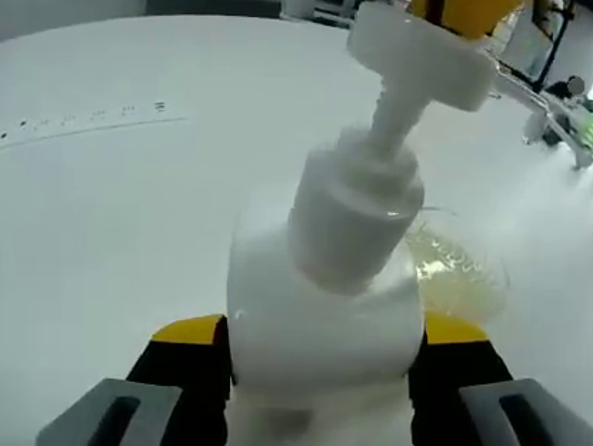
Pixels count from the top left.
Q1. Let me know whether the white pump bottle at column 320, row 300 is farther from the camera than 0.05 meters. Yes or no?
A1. Yes

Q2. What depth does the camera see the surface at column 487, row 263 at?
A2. 27.9 centimeters

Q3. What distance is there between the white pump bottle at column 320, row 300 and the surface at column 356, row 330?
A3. 1.3 centimeters

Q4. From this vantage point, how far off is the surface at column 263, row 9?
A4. 207.7 centimeters

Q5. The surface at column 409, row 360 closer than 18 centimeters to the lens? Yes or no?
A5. Yes

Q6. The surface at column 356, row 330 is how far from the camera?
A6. 7.8 centimeters

